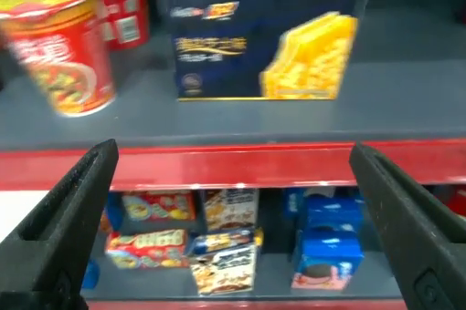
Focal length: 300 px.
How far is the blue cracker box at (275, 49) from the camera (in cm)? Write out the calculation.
Real size ≈ 15.5 cm
Endpoints: (173, 49), (350, 49)
Size in the image = 350 − 173 = 177 px
Distance from the camera = focal length × real size ÷ size in the image = 300 × 15.5 ÷ 177 = 26.3 cm
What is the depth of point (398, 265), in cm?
9.5
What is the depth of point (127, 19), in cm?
36.9
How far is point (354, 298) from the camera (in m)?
0.568
